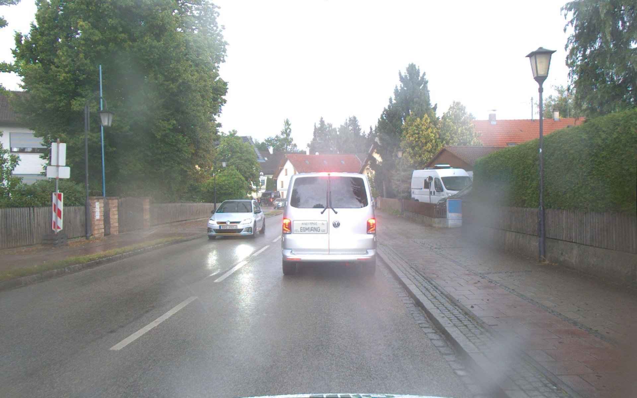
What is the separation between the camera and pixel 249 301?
7.95m

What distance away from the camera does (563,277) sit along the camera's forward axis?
9015 mm

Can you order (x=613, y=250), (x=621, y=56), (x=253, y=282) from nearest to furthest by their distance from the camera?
(x=613, y=250) < (x=253, y=282) < (x=621, y=56)

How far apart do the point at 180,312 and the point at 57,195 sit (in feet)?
34.2

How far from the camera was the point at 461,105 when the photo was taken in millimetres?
39123

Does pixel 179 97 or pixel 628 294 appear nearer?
pixel 628 294

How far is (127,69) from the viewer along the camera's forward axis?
23148 mm

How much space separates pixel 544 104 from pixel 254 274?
265 inches

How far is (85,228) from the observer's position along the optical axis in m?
18.2

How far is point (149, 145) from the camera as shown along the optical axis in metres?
24.7

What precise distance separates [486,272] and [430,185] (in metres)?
20.5

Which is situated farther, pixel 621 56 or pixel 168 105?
pixel 168 105

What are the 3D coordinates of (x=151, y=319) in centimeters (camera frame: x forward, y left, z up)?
(680, 219, -150)

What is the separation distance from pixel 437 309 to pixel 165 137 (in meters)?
21.5

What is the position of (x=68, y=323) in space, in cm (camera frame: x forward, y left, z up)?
(656, 313, -150)

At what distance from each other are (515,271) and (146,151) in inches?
765

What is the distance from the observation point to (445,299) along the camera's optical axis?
7534 millimetres

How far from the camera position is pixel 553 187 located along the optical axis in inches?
424

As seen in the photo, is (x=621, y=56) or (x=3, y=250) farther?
(x=3, y=250)

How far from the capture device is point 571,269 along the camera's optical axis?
9.68 meters

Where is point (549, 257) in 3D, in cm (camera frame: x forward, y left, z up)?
(1085, -457, -120)

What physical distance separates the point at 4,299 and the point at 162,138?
58.7 feet

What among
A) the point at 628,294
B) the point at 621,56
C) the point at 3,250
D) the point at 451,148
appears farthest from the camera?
the point at 451,148
